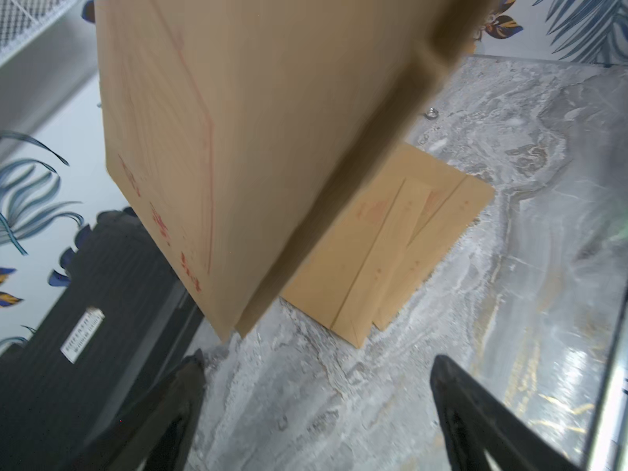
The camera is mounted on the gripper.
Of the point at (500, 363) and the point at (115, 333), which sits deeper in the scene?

point at (115, 333)

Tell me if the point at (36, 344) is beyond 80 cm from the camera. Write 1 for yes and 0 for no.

0

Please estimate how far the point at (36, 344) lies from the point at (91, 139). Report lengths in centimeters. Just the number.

31.5

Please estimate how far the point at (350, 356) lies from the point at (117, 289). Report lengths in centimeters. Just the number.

34.5

